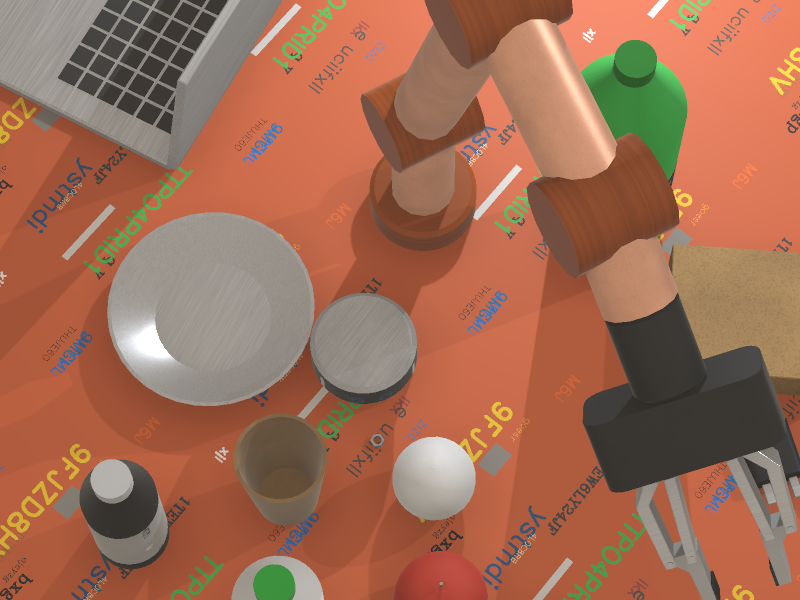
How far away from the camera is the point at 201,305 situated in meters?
2.063

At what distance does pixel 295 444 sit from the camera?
196.9cm

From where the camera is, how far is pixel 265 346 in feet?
6.718

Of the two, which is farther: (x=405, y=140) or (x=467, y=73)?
(x=405, y=140)

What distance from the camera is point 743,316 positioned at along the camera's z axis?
2016mm

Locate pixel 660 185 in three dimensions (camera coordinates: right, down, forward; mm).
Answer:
(160, -70, 1566)

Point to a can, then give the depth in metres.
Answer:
(363, 348), 2.015 metres

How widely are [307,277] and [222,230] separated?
8.3 cm

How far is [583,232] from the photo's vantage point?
5.108 ft

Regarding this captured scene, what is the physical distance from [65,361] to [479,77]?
0.516 metres

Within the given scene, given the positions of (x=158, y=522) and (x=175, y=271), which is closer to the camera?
(x=158, y=522)

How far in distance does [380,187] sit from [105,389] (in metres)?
0.275

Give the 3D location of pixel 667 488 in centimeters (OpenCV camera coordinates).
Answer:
(17.3, 12.2, 165.1)

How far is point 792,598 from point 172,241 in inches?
22.47

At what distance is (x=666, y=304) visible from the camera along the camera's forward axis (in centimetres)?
159.6

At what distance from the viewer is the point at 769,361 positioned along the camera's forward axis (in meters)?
2.002

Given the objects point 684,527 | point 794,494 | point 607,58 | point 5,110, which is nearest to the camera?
point 684,527

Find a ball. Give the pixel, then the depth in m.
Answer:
(434, 478), 1.946 m

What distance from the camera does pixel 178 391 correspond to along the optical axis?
79.51 inches
